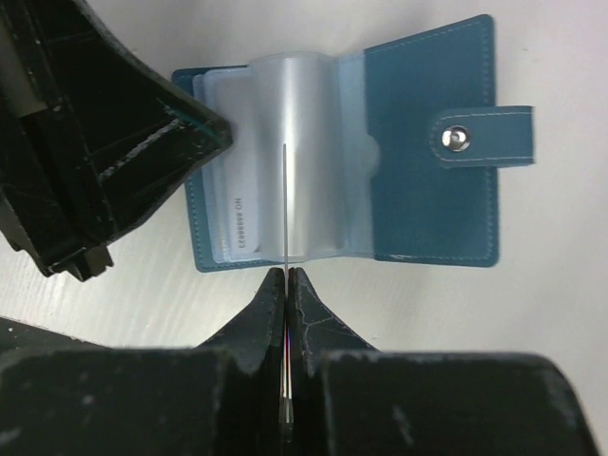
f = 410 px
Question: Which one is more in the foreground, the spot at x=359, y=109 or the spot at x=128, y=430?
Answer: The spot at x=128, y=430

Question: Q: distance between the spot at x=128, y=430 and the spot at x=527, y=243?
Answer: 27.0 cm

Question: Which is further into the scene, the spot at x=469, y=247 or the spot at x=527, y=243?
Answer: The spot at x=527, y=243

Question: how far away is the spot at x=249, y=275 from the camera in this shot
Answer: 22.6 cm

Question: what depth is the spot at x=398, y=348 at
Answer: 25.3 cm

